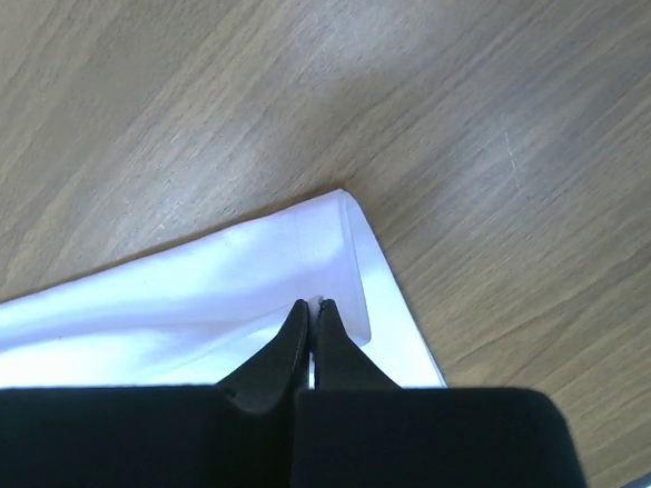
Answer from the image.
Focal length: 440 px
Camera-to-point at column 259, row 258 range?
Measured from the camera, the point at column 259, row 258 is 0.208 m away.

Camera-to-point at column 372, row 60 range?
Measured from the camera, the point at column 372, row 60 is 0.176 m away.

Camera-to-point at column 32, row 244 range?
Measured from the camera, the point at column 32, row 244 is 0.214 m away.

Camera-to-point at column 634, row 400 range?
Measured from the camera, the point at column 634, row 400 is 0.221 m away.

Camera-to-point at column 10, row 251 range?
Measured from the camera, the point at column 10, row 251 is 0.217 m away.

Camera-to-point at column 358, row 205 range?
Measured from the camera, the point at column 358, row 205 is 0.196 m away.

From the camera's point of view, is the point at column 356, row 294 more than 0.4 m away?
No.

